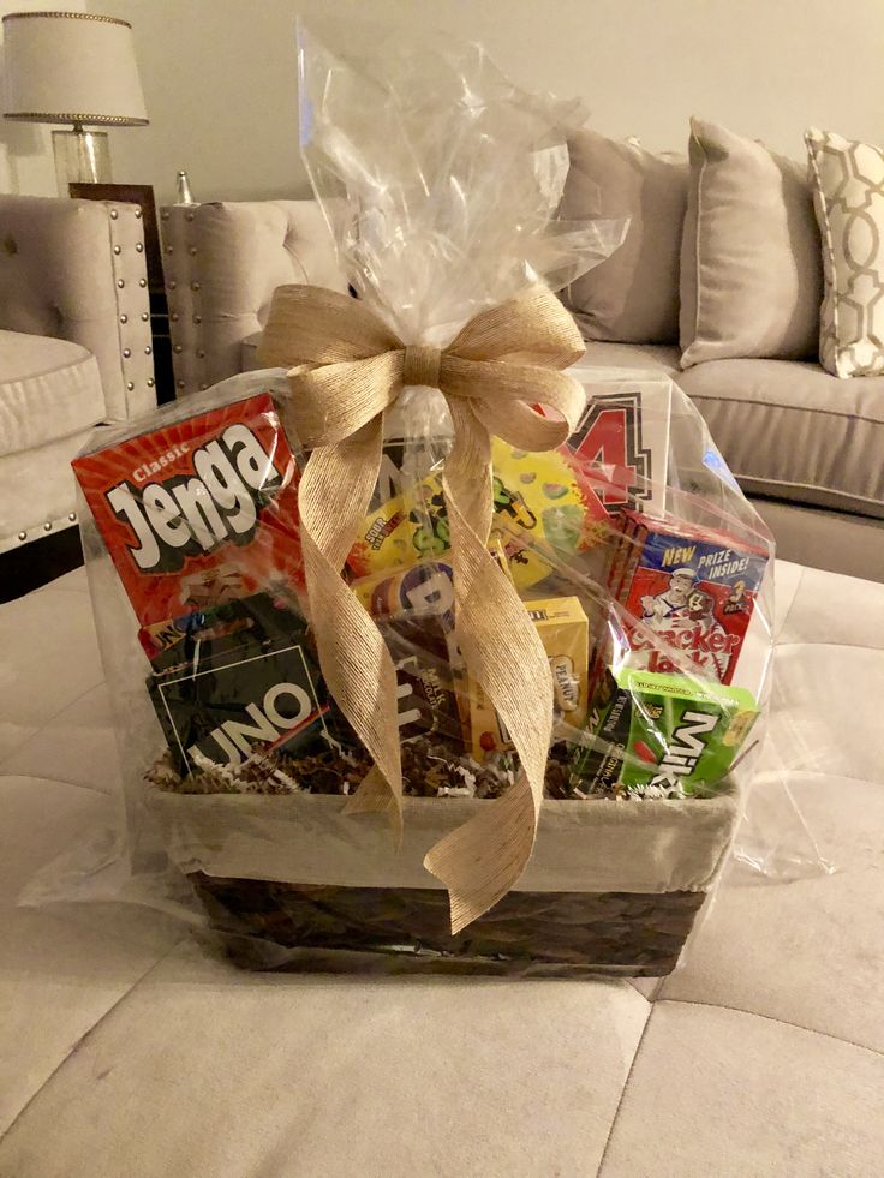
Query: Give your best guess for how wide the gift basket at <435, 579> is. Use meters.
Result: 0.422
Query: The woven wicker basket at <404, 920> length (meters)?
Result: 0.332
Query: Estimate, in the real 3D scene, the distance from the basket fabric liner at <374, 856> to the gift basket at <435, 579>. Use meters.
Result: 0.178
